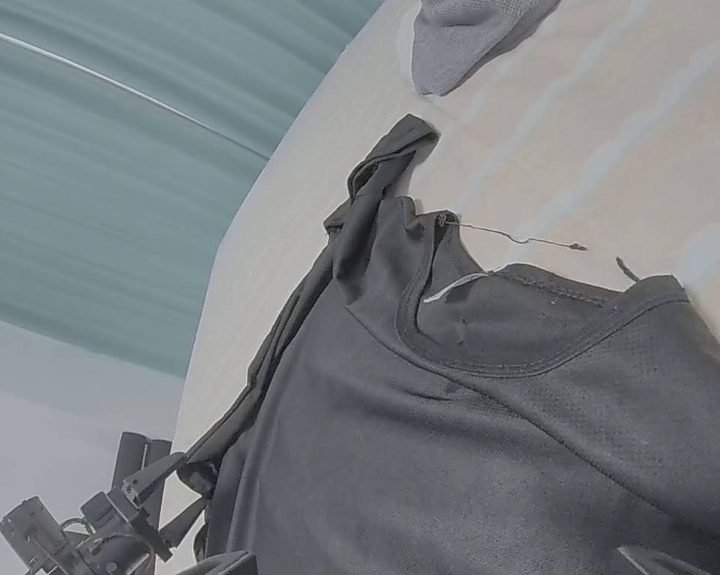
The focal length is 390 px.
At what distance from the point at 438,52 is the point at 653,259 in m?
0.299

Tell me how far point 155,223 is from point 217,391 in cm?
148.7

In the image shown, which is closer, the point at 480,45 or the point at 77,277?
the point at 480,45

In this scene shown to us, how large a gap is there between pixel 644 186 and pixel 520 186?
7.7 cm

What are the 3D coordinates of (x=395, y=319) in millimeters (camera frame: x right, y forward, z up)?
(21, 237, -19)

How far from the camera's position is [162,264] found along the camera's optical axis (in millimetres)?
1981

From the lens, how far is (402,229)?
0.960ft

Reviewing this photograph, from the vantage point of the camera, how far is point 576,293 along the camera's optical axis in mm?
148

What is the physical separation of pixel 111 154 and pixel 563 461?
1.967 m

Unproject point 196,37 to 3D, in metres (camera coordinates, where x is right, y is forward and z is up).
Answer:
(-0.622, 1.339, 0.938)

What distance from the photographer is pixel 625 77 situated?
0.583 feet

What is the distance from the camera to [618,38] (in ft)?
0.636

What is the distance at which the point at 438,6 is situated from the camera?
0.312 metres

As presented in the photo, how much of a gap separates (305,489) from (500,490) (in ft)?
0.576

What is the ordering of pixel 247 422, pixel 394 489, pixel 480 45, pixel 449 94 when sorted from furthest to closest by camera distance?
pixel 247 422 → pixel 449 94 → pixel 480 45 → pixel 394 489

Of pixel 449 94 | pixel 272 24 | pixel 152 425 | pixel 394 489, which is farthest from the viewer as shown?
pixel 152 425

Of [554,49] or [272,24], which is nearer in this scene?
[554,49]

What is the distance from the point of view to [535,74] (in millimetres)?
249

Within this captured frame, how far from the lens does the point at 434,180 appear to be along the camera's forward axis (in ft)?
0.980

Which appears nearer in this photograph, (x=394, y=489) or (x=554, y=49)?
(x=394, y=489)

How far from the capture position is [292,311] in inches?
15.85

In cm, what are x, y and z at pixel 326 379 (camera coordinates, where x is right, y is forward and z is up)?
(-2.7, 30.4, -7.2)

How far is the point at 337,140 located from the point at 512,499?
0.588 meters
